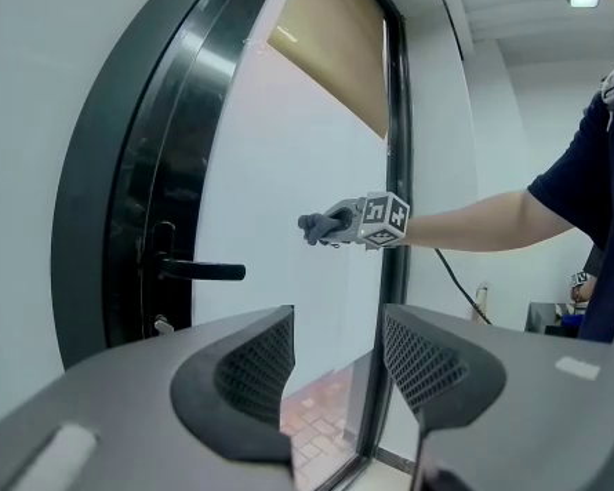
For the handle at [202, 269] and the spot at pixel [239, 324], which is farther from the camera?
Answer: the handle at [202, 269]
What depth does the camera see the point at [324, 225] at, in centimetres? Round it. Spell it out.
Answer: forty-three centimetres
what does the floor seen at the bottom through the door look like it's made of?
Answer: reddish brick or tile
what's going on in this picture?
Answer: a gripper is facing a dark-framed door with a lever handle, while someone in a dark short-sleeved top reaches an arm out from the right wearing a grey glove and a marker cube.
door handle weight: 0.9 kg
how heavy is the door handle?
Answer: 0.9 kg
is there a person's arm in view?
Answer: yes, on the right
